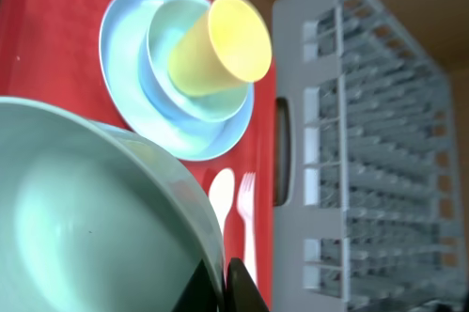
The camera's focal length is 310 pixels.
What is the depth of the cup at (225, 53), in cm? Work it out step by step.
Real size ≈ 9.9 cm
Edge pixels: (189, 95), (259, 15)
Size in the image = √((259 - 189)² + (95 - 15)²) = 106 px
Distance = focal length × real size / size in the image = 310 × 9.9 / 106 = 29.0 cm
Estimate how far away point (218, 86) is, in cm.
27.7
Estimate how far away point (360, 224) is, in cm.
50.8
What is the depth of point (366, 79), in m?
0.533
